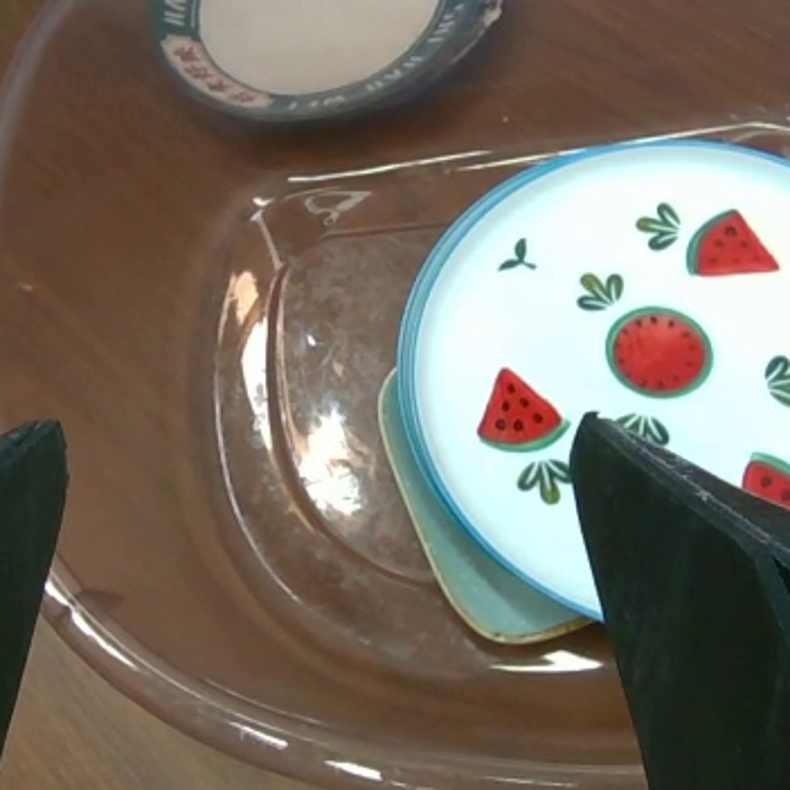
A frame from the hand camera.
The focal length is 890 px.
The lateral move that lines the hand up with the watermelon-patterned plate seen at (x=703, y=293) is 15.7 cm right.
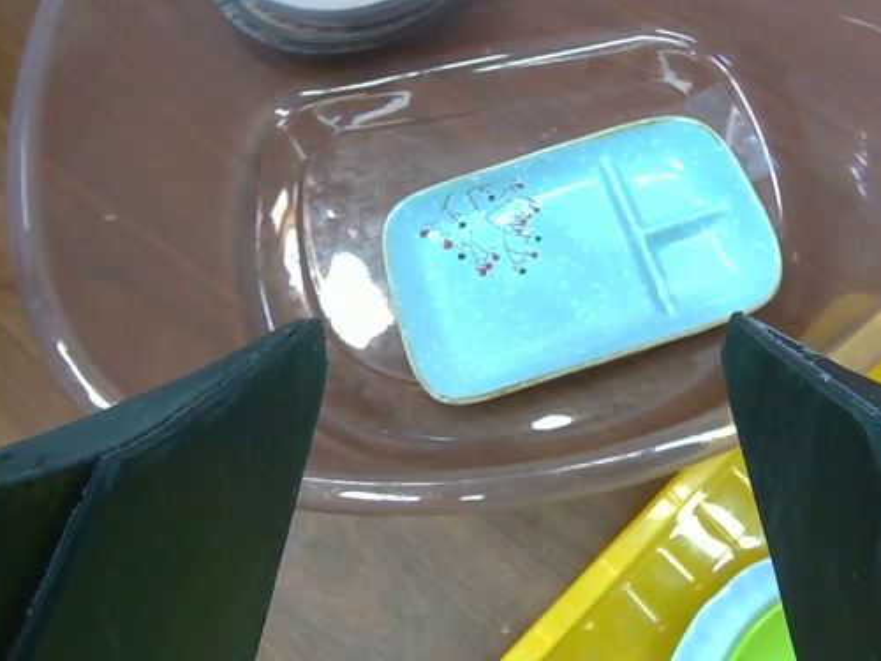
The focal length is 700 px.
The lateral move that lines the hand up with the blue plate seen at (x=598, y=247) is 4.3 cm right.
